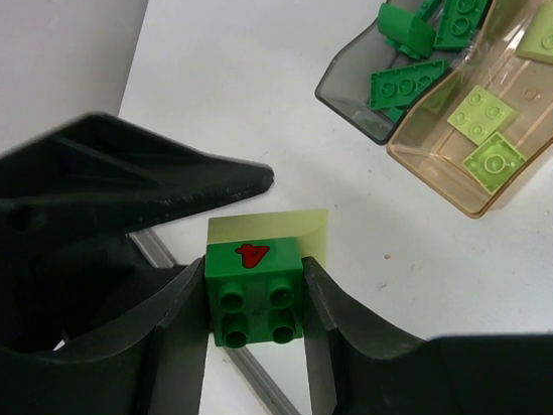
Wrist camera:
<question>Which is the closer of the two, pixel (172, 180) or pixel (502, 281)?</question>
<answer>pixel (172, 180)</answer>
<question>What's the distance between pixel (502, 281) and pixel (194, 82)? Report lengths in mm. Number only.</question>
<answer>430</answer>
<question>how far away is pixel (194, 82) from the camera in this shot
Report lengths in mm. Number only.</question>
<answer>535</answer>
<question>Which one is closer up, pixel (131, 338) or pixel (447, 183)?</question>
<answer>pixel (131, 338)</answer>
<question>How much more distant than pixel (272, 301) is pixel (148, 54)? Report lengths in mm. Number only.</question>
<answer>486</answer>
